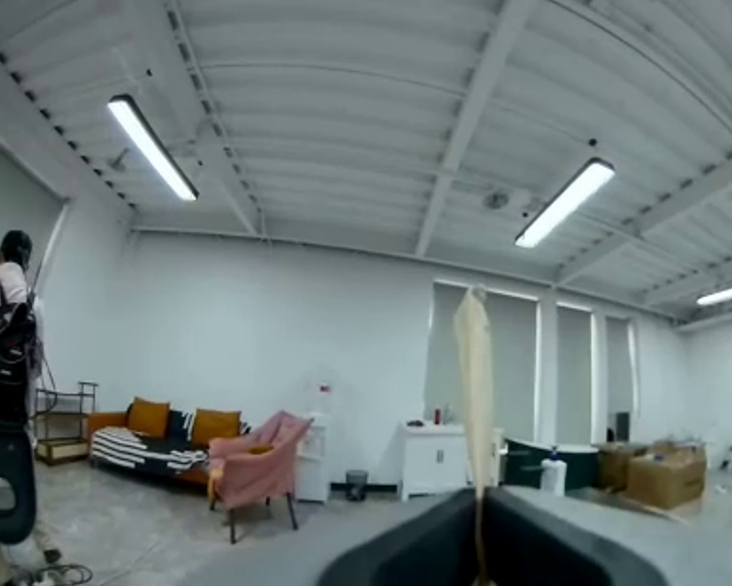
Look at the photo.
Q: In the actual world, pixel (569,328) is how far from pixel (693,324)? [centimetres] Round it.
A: 248 cm
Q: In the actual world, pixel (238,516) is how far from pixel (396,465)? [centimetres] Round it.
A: 157 cm
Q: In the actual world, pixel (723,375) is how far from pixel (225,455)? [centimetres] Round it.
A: 642 cm
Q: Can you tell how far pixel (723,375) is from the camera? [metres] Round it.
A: 2.02 m
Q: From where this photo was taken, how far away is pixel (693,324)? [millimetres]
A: 2653 mm
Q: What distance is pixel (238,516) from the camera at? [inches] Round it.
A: 74 in
